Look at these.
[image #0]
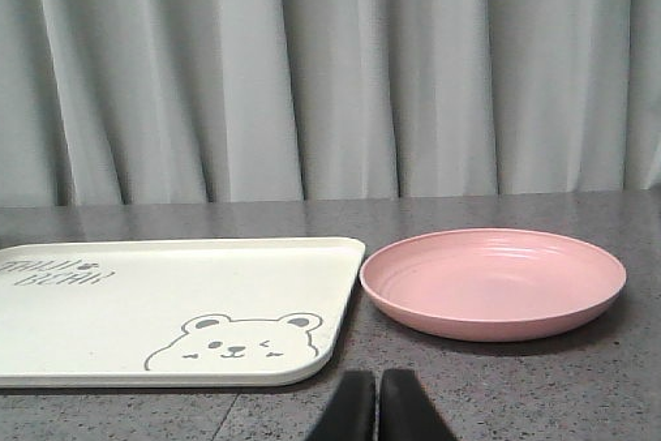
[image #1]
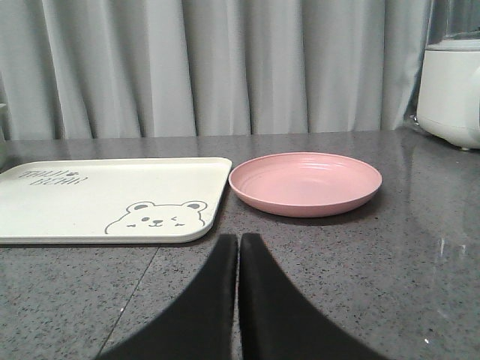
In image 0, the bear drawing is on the left.
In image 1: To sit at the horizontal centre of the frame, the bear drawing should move right.
